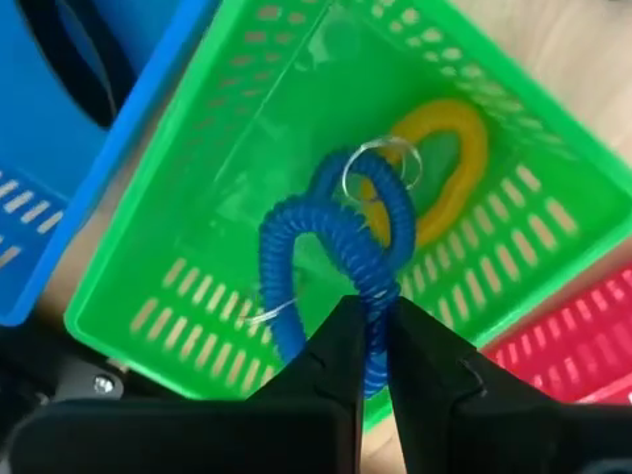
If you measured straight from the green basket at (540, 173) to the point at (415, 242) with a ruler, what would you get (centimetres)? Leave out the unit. 4.8
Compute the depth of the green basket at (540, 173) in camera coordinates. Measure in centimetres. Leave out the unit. 14.0
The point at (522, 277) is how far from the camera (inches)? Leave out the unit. 5.0
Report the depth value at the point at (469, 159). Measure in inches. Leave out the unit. 6.1
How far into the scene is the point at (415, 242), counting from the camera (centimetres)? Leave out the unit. 15.6
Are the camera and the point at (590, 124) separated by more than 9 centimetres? yes
